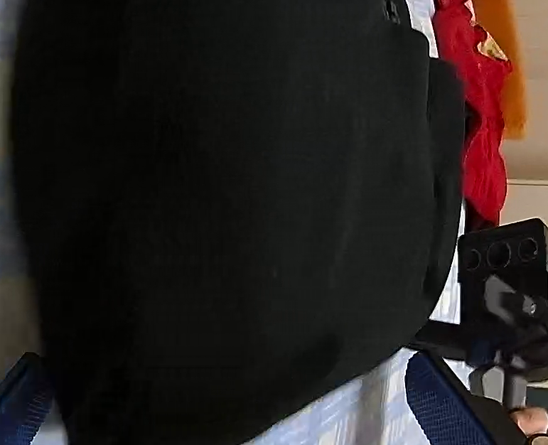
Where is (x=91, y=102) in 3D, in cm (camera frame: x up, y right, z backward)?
(3.6, -5.3, -11.9)

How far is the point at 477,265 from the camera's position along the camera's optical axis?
1.142ft

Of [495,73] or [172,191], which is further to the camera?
[495,73]

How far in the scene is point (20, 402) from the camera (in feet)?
0.305

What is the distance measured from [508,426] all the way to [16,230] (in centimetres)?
14.2

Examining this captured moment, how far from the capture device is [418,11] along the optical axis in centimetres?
54.7

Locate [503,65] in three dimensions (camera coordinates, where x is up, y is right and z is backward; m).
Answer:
(0.408, 0.613, -0.999)

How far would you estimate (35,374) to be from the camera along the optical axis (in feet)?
0.348

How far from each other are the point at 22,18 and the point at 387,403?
0.420 meters

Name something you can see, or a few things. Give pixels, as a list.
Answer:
- red garment [477, 99]
- large black garment [236, 113]

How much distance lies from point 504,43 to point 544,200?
3.352ft

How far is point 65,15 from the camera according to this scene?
0.385 feet

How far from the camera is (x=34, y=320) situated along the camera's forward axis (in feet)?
0.405

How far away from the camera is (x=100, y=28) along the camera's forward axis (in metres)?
0.120

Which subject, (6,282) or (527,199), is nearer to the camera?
(6,282)

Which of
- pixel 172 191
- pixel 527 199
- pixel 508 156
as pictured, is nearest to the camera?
pixel 172 191

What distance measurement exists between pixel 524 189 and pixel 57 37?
212.3cm

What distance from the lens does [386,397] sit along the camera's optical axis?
1.293ft
